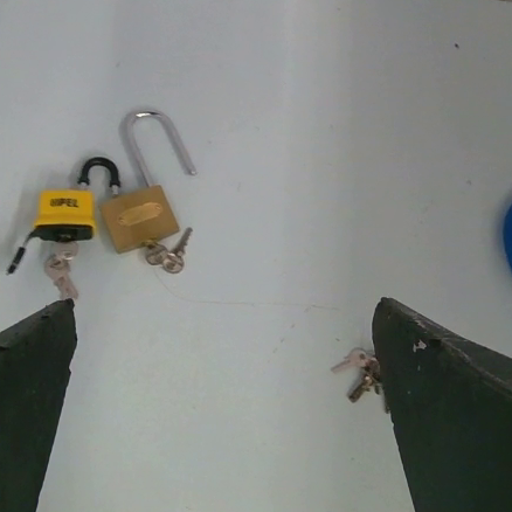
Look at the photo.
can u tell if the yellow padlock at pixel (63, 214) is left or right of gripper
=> left
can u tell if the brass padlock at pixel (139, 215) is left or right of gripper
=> left
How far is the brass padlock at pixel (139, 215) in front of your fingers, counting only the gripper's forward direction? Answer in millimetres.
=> About 216 mm, forward only.
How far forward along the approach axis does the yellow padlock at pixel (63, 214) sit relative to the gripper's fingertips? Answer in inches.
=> The yellow padlock at pixel (63, 214): 8.0 in.
